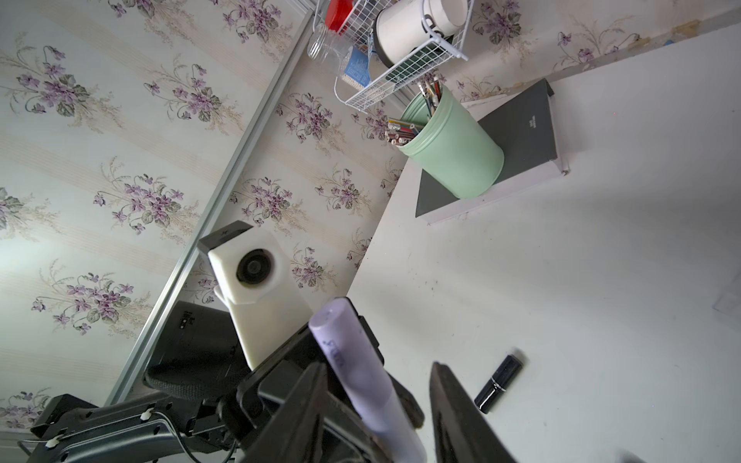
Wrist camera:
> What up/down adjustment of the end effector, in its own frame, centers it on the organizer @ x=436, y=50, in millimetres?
Up by 135 millimetres
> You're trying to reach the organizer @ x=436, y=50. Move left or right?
Right
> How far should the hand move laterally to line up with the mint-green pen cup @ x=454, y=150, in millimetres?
Right by 117 millimetres
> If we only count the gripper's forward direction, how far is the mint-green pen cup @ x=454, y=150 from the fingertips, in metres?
0.332 metres
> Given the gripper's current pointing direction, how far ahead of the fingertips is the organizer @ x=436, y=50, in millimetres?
365 millimetres
